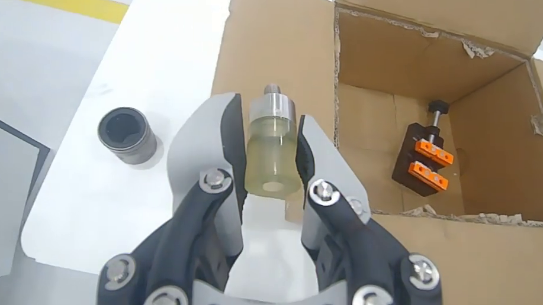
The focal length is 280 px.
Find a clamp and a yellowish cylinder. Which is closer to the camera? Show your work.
Clamp: at (424, 163), depth ≈ 43.0 cm
Yellowish cylinder: at (272, 153), depth ≈ 11.9 cm
Comparison: 11.9 < 43.0
Answer: yellowish cylinder
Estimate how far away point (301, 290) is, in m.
0.35
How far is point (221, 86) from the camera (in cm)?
21.2
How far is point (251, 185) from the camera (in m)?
0.12
